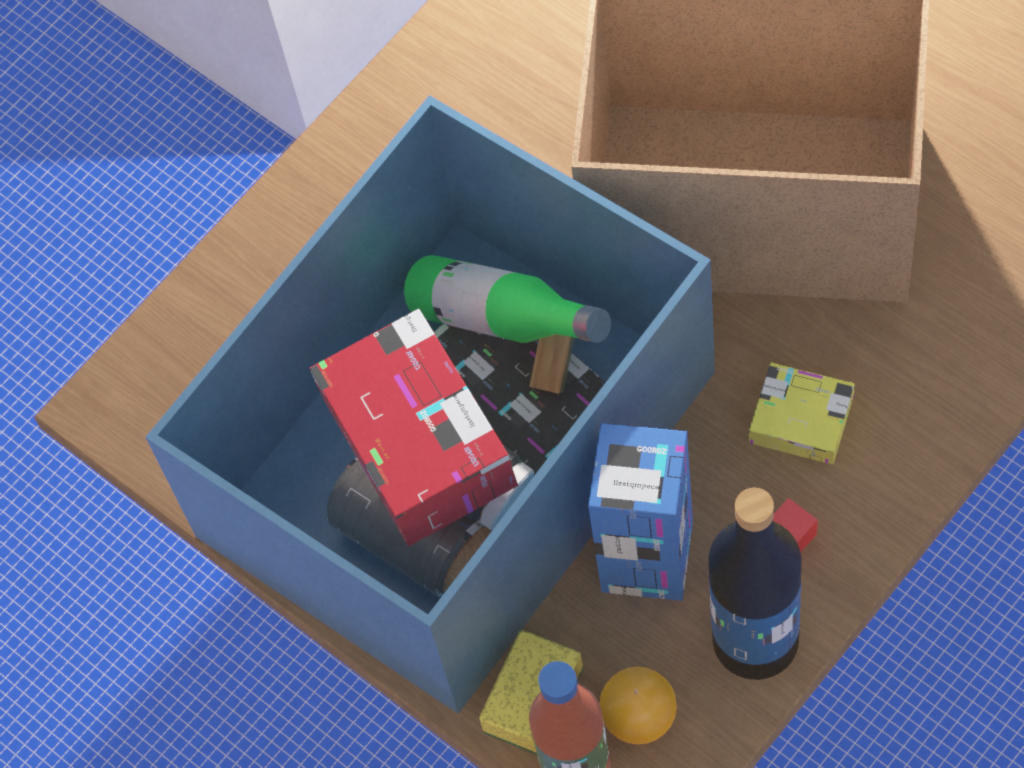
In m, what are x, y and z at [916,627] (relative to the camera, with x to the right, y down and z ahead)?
(0.479, 0.288, 3.159)

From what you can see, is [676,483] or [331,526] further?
[331,526]

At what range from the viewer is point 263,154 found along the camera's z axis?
352.0 cm

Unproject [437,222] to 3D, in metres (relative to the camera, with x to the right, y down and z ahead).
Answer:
(-0.070, -0.152, 2.508)

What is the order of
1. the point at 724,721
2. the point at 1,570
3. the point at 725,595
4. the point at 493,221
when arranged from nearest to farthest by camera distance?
the point at 725,595, the point at 724,721, the point at 493,221, the point at 1,570

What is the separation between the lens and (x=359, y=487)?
7.711 ft

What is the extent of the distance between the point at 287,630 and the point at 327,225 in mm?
1020

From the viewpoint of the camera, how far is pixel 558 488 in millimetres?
2240

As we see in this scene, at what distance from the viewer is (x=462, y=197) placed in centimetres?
248.5

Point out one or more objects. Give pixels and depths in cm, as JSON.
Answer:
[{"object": "bottle", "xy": [498, 302], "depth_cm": 237.1}]

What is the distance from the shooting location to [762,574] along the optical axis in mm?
2141

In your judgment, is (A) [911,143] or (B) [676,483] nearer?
(B) [676,483]

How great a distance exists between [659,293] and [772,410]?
0.151m

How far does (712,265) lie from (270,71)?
3.585 feet

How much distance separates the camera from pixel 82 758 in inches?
125.13

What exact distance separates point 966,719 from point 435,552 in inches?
39.93

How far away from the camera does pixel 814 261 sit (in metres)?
2.423

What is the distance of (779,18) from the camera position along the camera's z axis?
7.947 ft
